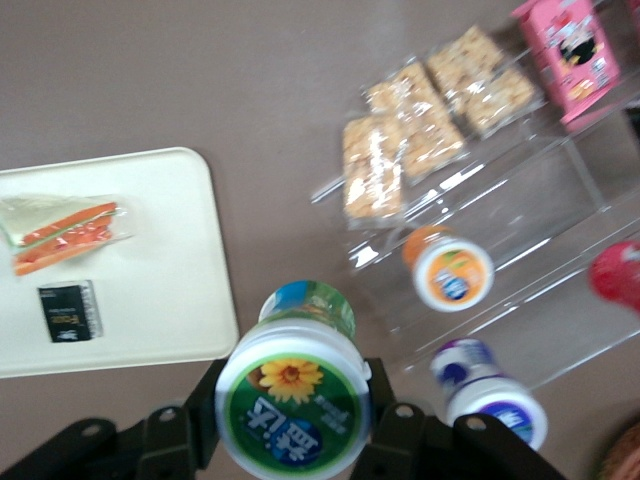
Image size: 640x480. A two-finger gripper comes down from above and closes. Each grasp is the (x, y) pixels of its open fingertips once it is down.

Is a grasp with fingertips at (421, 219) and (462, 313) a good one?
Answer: Yes

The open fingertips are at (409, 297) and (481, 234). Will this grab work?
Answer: Yes

